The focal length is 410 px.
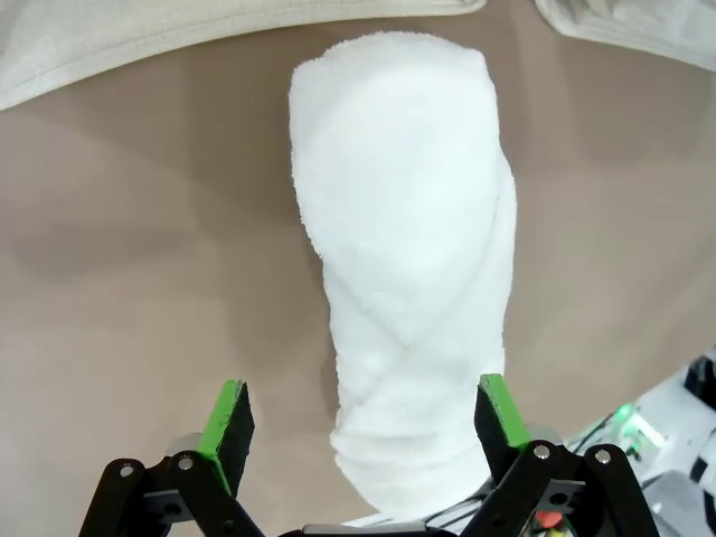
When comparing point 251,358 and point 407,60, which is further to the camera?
point 251,358

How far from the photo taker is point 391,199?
131mm

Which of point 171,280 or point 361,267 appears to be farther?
point 171,280

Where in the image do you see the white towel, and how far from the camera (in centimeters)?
(408,281), 13.7 centimeters

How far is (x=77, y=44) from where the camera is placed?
0.437 ft

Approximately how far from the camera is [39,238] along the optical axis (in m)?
0.158

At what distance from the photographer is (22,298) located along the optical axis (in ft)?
0.536

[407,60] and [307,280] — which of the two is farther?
[307,280]

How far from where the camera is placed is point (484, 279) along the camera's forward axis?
0.460 ft

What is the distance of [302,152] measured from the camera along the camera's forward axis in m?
0.140

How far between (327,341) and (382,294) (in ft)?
0.271

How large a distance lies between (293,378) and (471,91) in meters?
0.165

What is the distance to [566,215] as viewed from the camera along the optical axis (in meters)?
0.232

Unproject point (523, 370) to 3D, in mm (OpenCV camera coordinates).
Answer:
(113, 65, 256)

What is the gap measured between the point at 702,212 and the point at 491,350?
1.027 feet

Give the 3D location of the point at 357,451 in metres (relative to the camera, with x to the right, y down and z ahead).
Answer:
(0.000, 0.081, 0.175)

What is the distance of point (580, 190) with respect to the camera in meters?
0.230

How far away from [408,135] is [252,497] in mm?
231
